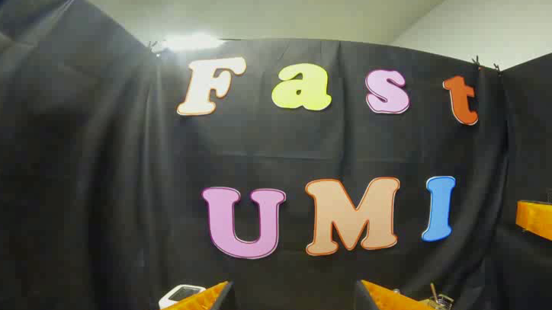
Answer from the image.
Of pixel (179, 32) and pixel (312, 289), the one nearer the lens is pixel (312, 289).
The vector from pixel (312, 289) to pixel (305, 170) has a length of twenty inches.
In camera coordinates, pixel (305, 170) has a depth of thirty-two inches.
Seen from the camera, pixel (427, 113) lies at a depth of thirty-two inches.
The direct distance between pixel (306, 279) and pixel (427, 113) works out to thirty-four inches.
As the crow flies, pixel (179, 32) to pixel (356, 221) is sixty-one inches.
